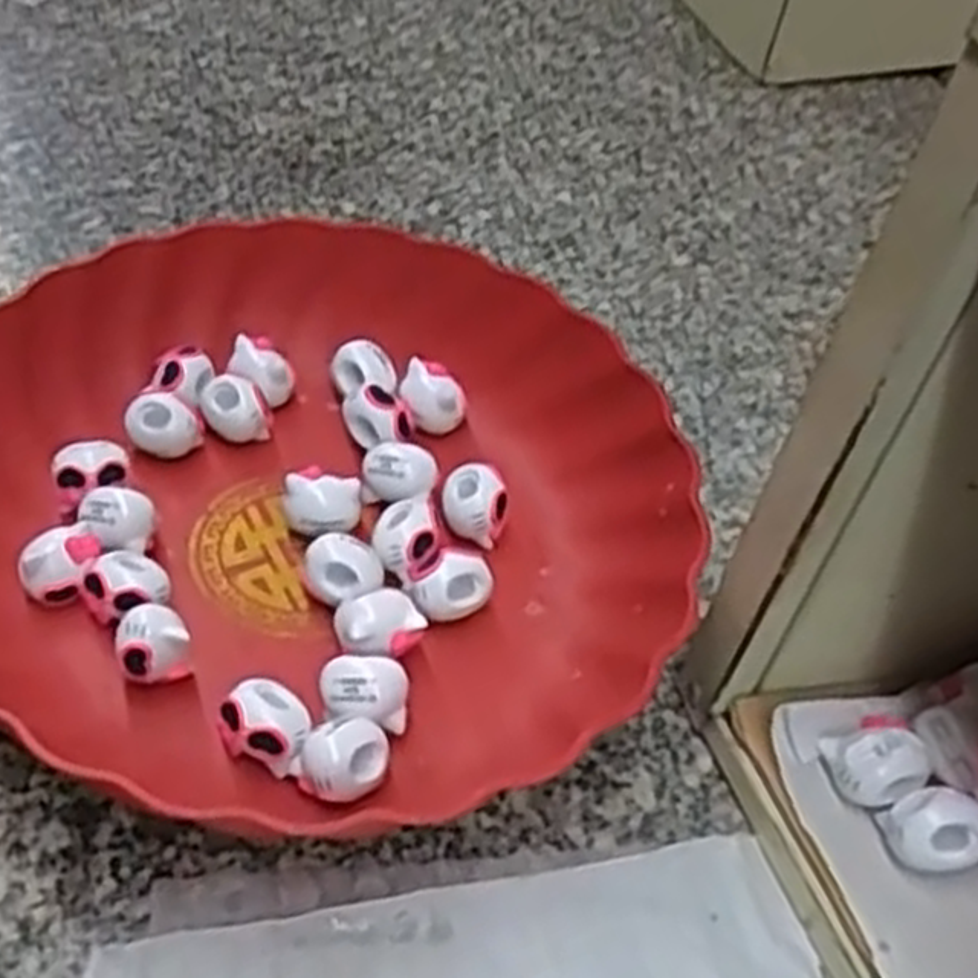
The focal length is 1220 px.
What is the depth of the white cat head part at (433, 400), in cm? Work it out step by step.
Endpoints: (432, 361), (432, 434)
Real size ≈ 2.7 cm
Apparent size = 434 − 361 = 73 px
Depth = focal length × real size ÷ apparent size = 1220 × 2.7 ÷ 73 = 45.1 cm
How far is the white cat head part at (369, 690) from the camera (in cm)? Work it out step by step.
Endpoints: (319, 688), (409, 688)
Real size ≈ 2.6 cm
Apparent size = 409 − 319 = 90 px
Depth = focal length × real size ÷ apparent size = 1220 × 2.6 ÷ 90 = 35.2 cm
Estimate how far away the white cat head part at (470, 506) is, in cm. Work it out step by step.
Endpoints: (483, 463), (483, 549)
Real size ≈ 2.9 cm
Apparent size = 549 − 463 = 86 px
Depth = focal length × real size ÷ apparent size = 1220 × 2.9 ÷ 86 = 41.1 cm
